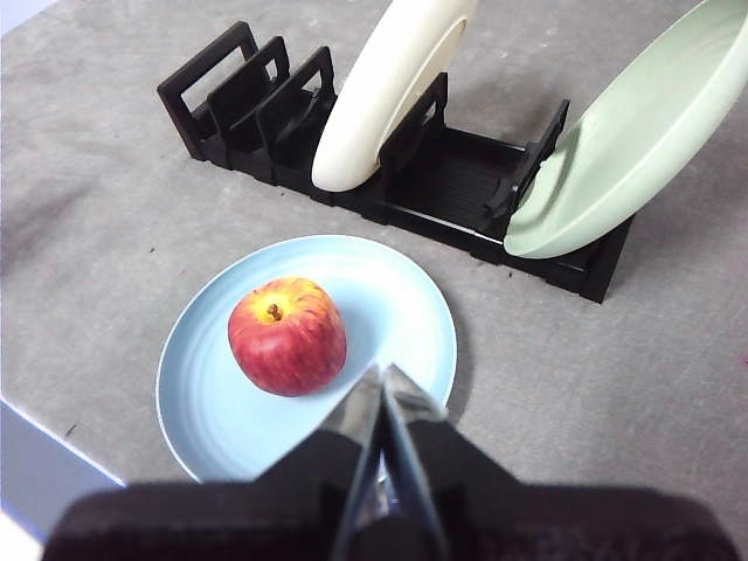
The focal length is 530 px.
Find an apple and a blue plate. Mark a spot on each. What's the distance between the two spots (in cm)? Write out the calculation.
Apple: at (286, 332), depth ~ 30.2 cm
Blue plate: at (227, 429), depth ~ 34.3 cm
Offset in the image plane ~ 8.1 cm
Depth offset = 34.3 - 30.2 = 4.1 cm
Total distance = sqrt(offset in the image plane**2 + depth offset**2) = sqrt(8.1**2 + 4.1**2) = 9.1 cm
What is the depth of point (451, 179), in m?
0.457
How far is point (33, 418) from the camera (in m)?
0.371
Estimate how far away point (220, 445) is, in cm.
33.5
